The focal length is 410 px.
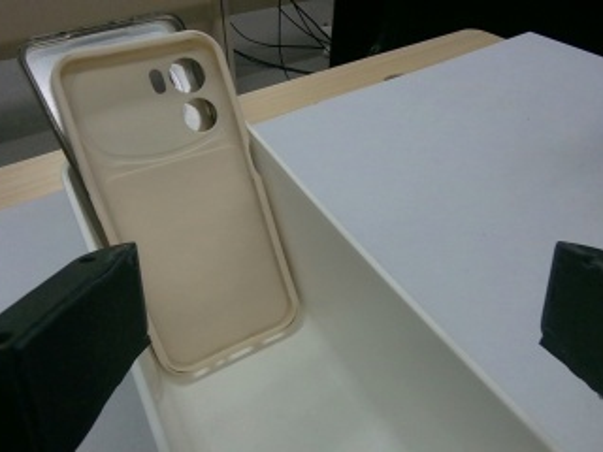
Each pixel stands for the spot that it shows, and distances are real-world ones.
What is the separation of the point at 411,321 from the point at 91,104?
176 mm

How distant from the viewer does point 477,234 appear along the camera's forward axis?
0.307 meters

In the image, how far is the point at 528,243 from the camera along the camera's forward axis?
0.986ft

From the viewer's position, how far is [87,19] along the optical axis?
135.2 cm

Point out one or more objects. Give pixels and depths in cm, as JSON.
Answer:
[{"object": "case", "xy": [179, 198], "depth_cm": 21.6}]

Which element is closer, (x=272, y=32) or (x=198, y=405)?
(x=198, y=405)

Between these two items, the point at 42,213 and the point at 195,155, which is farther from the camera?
the point at 42,213

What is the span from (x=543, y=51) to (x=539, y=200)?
0.324 m

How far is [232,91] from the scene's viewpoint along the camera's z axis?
0.214m

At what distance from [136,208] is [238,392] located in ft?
0.362

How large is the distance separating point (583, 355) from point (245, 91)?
1833 millimetres

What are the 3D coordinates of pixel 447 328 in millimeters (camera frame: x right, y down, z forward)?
(90, 63, 249)

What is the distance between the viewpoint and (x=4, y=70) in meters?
2.031

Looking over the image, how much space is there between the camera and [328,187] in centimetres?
34.3

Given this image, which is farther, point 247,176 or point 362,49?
point 362,49

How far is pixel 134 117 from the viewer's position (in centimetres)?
20.5

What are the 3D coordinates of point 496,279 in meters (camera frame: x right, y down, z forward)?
(0.134, 0.037, 0.276)

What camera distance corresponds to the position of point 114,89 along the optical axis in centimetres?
20.0
